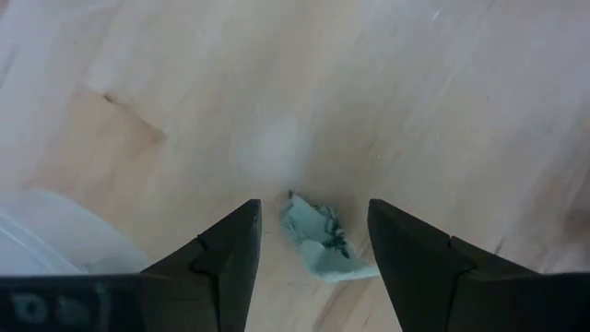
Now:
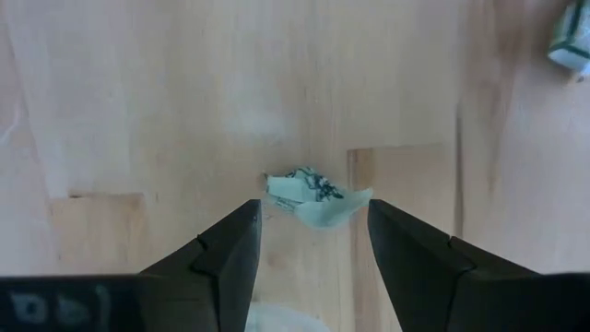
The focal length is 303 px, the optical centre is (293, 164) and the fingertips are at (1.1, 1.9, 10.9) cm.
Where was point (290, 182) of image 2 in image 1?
[312, 213]
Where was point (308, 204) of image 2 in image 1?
[314, 244]
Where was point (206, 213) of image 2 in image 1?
[210, 195]
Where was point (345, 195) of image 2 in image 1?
[351, 257]
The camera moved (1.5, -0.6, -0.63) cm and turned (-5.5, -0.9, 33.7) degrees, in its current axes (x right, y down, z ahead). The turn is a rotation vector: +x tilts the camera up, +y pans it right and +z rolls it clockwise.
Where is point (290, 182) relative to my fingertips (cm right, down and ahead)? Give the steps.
Same point in image 1: (312, 213)
Lens distortion: small
Without the rotation = (312, 213) rotated by (5.5, 0.9, -33.7) degrees = (332, 165)
Disparity in x = 332 - 290 = 42 px
Pixels from centre = 332 - 293 = 39 px
Depth = (focal length × move right - pixels from centre × move ahead) / disparity = (303 × 1.5 - 39 × (-0.63)) / 42 = (454.5 - (-24.57)) / 42 = 479.07 / 42 = 11.4 cm
Right of the camera = (x - centre x) × depth / focal length = (290 - 293) × 11.4 / 303 = -0.1 cm
Down from the camera = (y - centre y) × depth / focal length = (182 - 164) × 11.4 / 303 = 0.7 cm
From the fingertips = (right, down, depth) - fingertips = (-0.1, 0.7, 11.4) - (1.1, 1.9, 10.9) = (-1.2, -1.2, 0.5) cm
Between the fingers? maybe
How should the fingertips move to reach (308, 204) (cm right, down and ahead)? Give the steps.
Same point in image 1: (314, 244)
Lens distortion: small
Without the rotation = (314, 244) rotated by (5.5, 0.9, -33.7) degrees = (350, 189)
Disparity in x = 350 - 308 = 42 px
Pixels from centre = 350 - 293 = 57 px
Depth = (focal length × move right - pixels from centre × move ahead) / disparity = (303 × 1.5 - 57 × (-0.63)) / 42 = (454.5 - (-35.91)) / 42 = 490.41 / 42 = 11.7 cm
Right of the camera = (x - centre x) × depth / focal length = (308 - 293) × 11.7 / 303 = 0.6 cm
Down from the camera = (y - centre y) × depth / focal length = (204 - 164) × 11.7 / 303 = 1.5 cm
From the fingertips = (right, down, depth) - fingertips = (0.6, 1.5, 11.7) - (1.1, 1.9, 10.9) = (-0.5, -0.4, 0.8) cm
Between the fingers? maybe
